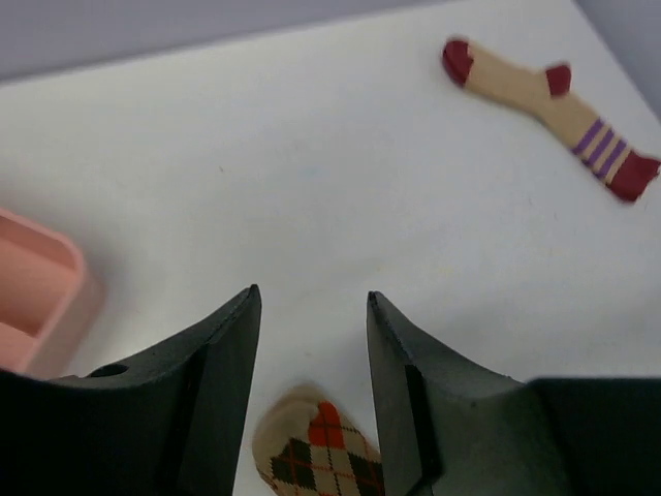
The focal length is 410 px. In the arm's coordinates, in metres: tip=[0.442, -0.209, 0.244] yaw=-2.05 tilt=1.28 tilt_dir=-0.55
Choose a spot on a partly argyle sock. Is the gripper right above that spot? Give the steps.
Partly argyle sock: at (311, 452)
Spot straight below the gripper: (262, 364)
Offset right in the image ≈ 0.046 m
Offset up in the image ≈ -0.070 m
Image right, in the arm's axes = (cos(yaw), sin(yaw)) = (cos(-2.05), sin(-2.05)) = (-0.461, -0.887)
Image up, in the arm's axes = (-sin(yaw), cos(yaw)) = (0.887, -0.461)
Move = offset right * image right + offset up * image up = 0.046 * (-0.461, -0.887) + (-0.070) * (0.887, -0.461) = (-0.083, -0.009) m
New position = tip + move = (0.442, -0.209) + (-0.083, -0.009) = (0.359, -0.218) m
Distance to move = sqrt((-0.083)^2 + (-0.009)^2) = 0.083 m
Lined up (within 0.02 m)? 0.083 >= 0.02, so no
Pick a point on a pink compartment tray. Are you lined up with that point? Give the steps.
Pink compartment tray: at (52, 324)
Spot straight below the gripper: (262, 364)
Offset right in the image ≈ -0.137 m
Offset up in the image ≈ 0.009 m
Image right, in the arm's axes = (cos(yaw), sin(yaw)) = (cos(-2.05), sin(-2.05)) = (-0.461, -0.887)
Image up, in the arm's axes = (-sin(yaw), cos(yaw)) = (0.887, -0.461)
Move = offset right * image right + offset up * image up = -0.137 * (-0.461, -0.887) + 0.009 * (0.887, -0.461) = (0.071, 0.117) m
New position = tip + move = (0.442, -0.209) + (0.071, 0.117) = (0.513, -0.092) m
Distance to move = sqrt(0.071^2 + 0.117^2) = 0.137 m
Lined up (within 0.02 m)? 0.137 >= 0.02, so no
